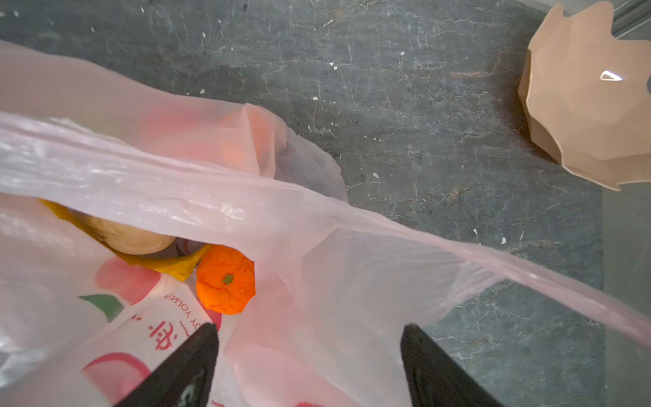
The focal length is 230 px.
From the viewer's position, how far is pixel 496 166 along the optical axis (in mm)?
339

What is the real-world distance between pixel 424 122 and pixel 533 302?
0.28 meters

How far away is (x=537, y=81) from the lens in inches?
14.10

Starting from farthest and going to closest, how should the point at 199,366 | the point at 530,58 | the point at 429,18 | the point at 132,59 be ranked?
the point at 429,18, the point at 530,58, the point at 132,59, the point at 199,366

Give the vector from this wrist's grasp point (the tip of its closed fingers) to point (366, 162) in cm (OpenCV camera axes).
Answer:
(7.3, -10.2, 20.7)

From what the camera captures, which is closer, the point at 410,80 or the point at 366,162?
the point at 366,162

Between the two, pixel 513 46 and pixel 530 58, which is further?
pixel 513 46

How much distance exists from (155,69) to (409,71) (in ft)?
1.09

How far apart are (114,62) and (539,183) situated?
59.6cm

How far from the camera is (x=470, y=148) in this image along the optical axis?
1.096 feet

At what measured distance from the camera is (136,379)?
0.372 feet

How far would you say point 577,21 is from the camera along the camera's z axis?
0.33 meters

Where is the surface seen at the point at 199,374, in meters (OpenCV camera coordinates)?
(-0.041, 0.059, 0.084)

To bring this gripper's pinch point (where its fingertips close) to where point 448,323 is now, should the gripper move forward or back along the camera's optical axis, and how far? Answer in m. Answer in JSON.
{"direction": "forward", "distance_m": 0.201}

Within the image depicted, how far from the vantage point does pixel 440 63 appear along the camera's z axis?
0.34 m

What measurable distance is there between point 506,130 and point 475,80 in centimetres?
8.6

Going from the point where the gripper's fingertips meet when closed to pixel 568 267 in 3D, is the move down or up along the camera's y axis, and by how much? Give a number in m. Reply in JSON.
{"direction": "down", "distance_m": 0.038}

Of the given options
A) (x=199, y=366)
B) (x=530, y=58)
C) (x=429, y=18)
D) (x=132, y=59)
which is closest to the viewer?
(x=199, y=366)

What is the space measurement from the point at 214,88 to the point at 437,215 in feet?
1.07

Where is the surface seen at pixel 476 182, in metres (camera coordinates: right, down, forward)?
(0.240, -0.029, 0.329)

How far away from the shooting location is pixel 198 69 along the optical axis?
0.906 feet

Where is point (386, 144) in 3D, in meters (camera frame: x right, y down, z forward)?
(0.102, -0.076, 0.310)

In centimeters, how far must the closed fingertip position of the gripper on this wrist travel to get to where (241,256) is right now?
13.1

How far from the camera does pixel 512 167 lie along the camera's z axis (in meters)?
0.34

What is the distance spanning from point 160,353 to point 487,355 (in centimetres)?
37.6

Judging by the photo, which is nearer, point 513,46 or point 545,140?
point 545,140

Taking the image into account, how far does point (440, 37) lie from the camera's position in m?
0.35
